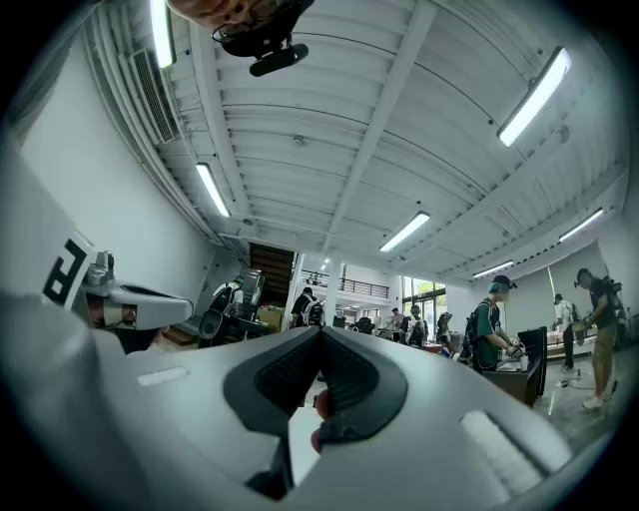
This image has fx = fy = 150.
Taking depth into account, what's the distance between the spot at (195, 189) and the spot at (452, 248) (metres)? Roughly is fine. 5.4
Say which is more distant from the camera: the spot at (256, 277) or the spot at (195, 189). spot at (256, 277)
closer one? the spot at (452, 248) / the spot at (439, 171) spot at (439, 171)
